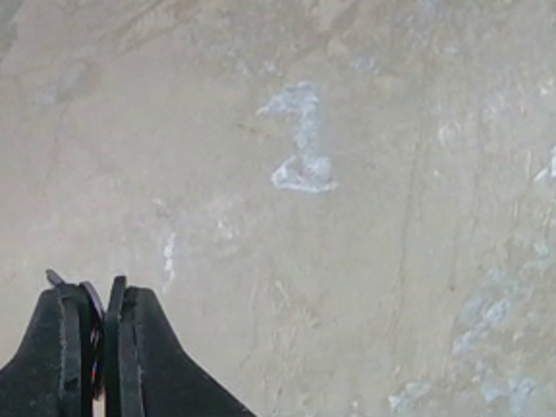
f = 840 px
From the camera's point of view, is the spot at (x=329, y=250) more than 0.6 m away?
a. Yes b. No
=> b
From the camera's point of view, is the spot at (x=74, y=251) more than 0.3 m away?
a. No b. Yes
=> b
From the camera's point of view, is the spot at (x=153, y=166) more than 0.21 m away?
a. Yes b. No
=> a
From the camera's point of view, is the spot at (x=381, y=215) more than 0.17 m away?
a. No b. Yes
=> b
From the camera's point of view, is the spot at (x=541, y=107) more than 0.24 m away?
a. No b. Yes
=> b
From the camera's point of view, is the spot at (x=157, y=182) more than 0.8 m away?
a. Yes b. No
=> b
